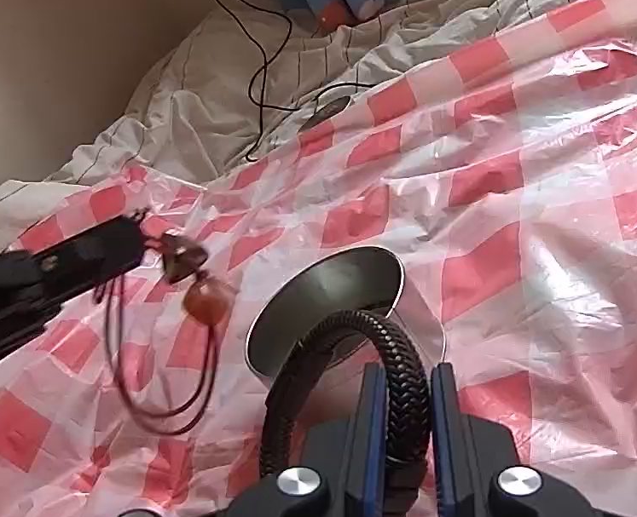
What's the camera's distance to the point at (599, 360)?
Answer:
7.5in
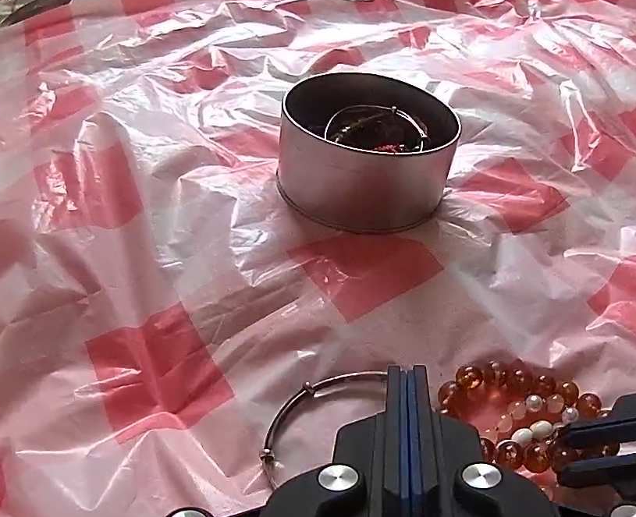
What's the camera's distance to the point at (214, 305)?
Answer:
8.4in
